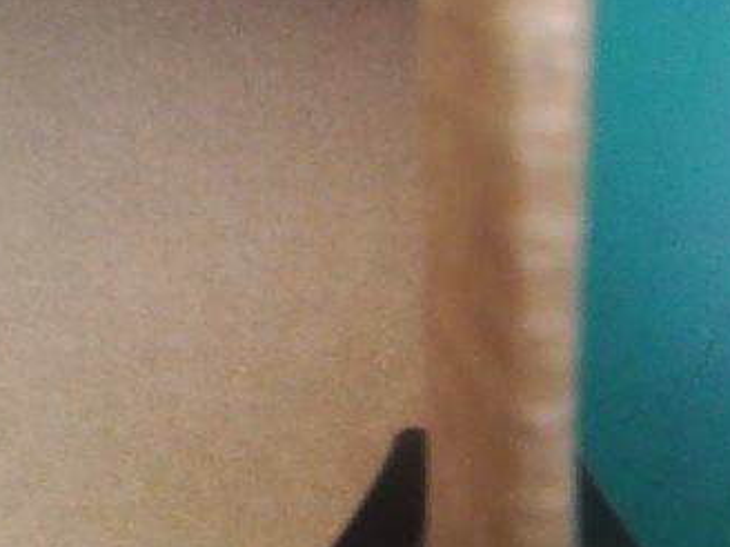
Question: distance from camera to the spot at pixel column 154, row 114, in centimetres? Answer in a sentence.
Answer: Measured from the camera, the spot at pixel column 154, row 114 is 19.8 centimetres away.

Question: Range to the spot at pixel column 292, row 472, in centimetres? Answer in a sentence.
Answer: In camera coordinates, the spot at pixel column 292, row 472 has a depth of 20.5 centimetres.

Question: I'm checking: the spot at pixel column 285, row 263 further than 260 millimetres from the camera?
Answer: Nope.

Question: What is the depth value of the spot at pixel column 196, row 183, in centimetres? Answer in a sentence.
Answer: The distance from the camera to the spot at pixel column 196, row 183 is 19.9 centimetres.

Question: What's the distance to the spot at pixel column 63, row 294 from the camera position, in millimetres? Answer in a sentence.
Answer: Along the camera's viewing axis, the spot at pixel column 63, row 294 is 207 millimetres out.

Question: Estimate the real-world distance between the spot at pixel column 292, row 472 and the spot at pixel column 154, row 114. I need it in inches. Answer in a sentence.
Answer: A string stretched from the spot at pixel column 292, row 472 to the spot at pixel column 154, row 114 would measure 2.7 inches.

